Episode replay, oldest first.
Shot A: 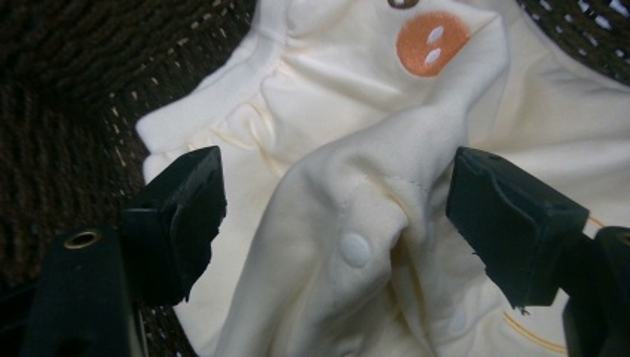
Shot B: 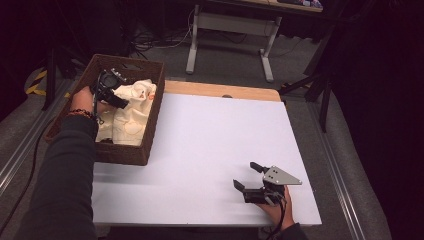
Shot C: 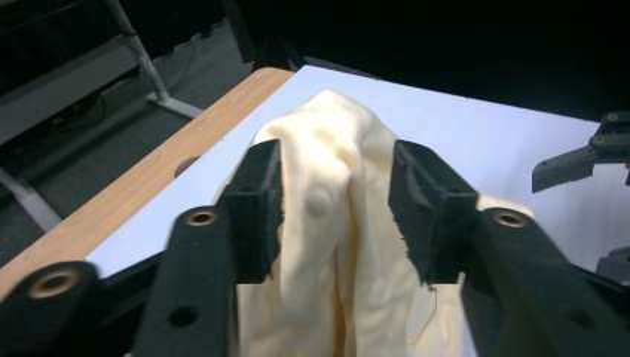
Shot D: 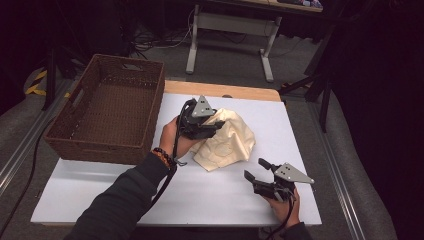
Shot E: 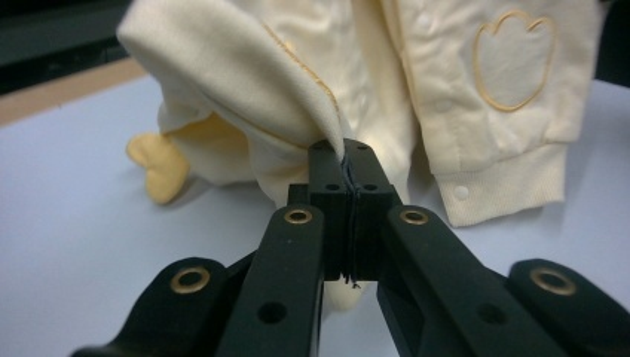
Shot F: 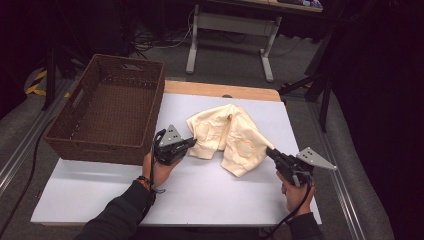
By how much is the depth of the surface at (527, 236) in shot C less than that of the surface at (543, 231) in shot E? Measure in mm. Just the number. 141
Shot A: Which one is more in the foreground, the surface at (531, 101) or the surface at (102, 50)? surface at (531, 101)
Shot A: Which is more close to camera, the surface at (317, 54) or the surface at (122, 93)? surface at (317, 54)
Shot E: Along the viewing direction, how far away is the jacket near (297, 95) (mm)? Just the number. 111
